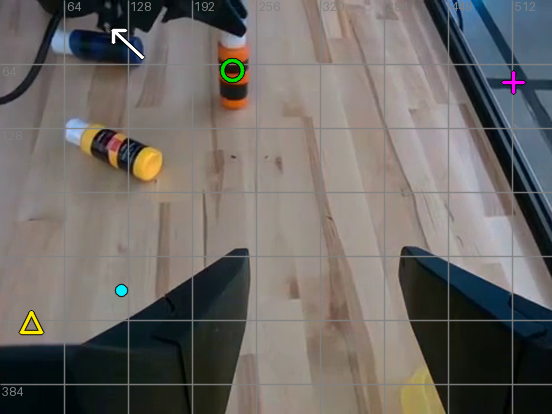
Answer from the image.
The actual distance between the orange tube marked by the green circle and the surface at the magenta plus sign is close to 1988mm.
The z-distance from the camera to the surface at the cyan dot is 348mm.
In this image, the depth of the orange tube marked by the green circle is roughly 408mm.
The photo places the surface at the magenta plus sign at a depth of 1852mm.
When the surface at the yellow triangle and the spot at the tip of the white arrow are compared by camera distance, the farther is the spot at the tip of the white arrow.
